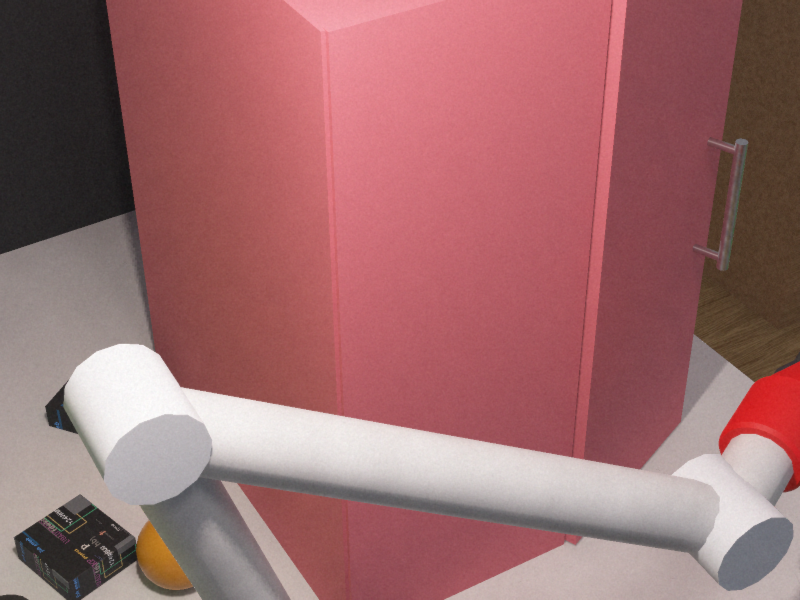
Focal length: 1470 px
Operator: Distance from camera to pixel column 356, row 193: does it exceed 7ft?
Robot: No.
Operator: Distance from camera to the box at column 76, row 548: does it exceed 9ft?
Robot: No.
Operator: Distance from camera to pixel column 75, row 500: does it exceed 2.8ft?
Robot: Yes.
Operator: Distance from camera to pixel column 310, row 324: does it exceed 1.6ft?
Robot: Yes.
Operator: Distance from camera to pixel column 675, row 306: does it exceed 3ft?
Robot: Yes.
